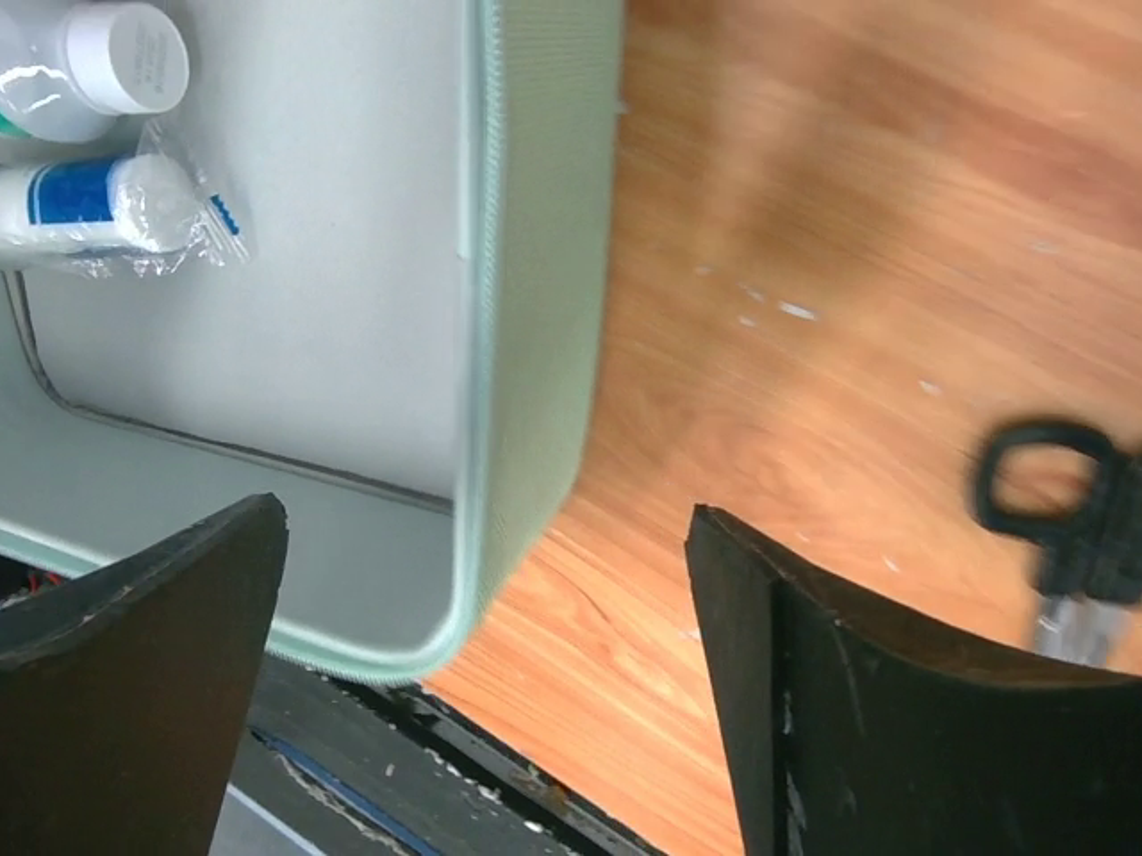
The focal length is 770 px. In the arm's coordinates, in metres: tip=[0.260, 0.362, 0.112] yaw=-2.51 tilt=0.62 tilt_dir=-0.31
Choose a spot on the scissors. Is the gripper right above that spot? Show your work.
Scissors: pixel (1101, 543)
Going straight down, the gripper lands at: (523, 473)
Error right in the image: about 0.126 m
Error up in the image: about -0.026 m
Image right, in the arm's axes = (cos(yaw), sin(yaw)) = (cos(-2.51), sin(-2.51)) = (-0.807, -0.590)
Image up, in the arm's axes = (-sin(yaw), cos(yaw)) = (0.590, -0.807)
Move = error right * image right + error up * image up = 0.126 * (-0.807, -0.590) + (-0.026) * (0.590, -0.807) = (-0.117, -0.053) m
New position = tip + move = (0.260, 0.362) + (-0.117, -0.053) = (0.143, 0.309) m
Distance to move = sqrt((-0.117)^2 + (-0.053)^2) = 0.128 m
Lined up (within 0.02 m)? 0.128 >= 0.02, so no
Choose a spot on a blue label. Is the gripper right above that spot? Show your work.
Blue label: pixel (66, 191)
Going straight down, the gripper lands at: (523, 473)
Error right in the image: about -0.172 m
Error up in the image: about 0.053 m
Image right, in the arm's axes = (cos(yaw), sin(yaw)) = (cos(-2.51), sin(-2.51)) = (-0.807, -0.590)
Image up, in the arm's axes = (-sin(yaw), cos(yaw)) = (0.590, -0.807)
Move = error right * image right + error up * image up = -0.172 * (-0.807, -0.590) + 0.053 * (0.590, -0.807) = (0.170, 0.059) m
New position = tip + move = (0.260, 0.362) + (0.170, 0.059) = (0.430, 0.421) m
Distance to move = sqrt(0.170^2 + 0.059^2) = 0.180 m
Lined up (within 0.02 m)? 0.180 >= 0.02, so no
